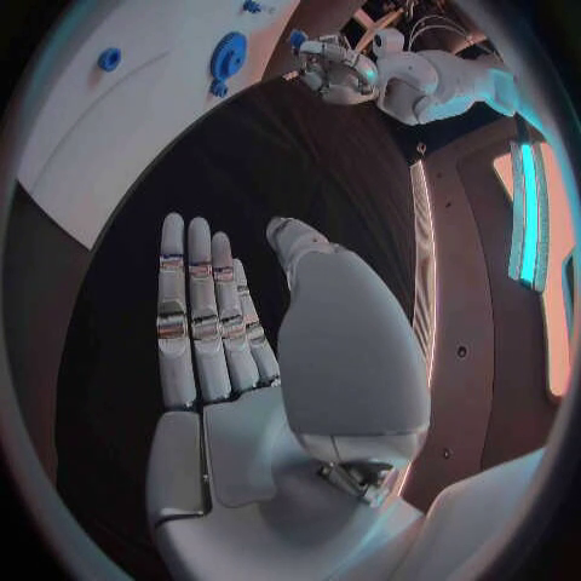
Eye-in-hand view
Question: What is the depth value of point [164, 133] (cm)? No need to be exact. Write numbers in words.
Answer: thirteen centimetres

